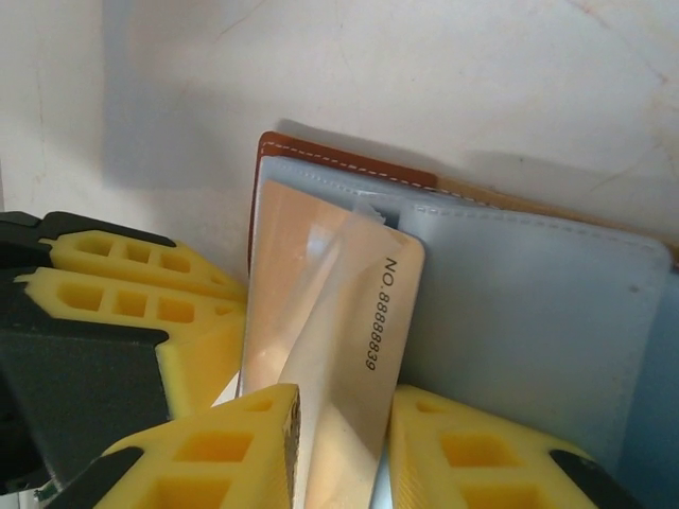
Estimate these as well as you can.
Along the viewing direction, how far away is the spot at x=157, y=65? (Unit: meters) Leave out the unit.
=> 0.18
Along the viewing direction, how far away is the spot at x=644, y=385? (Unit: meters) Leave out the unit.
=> 0.06
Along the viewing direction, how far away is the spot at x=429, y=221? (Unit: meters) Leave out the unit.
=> 0.08
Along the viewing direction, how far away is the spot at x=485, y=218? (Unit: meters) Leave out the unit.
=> 0.07
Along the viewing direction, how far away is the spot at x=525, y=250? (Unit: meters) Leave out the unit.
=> 0.07
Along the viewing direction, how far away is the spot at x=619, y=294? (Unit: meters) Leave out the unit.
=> 0.06
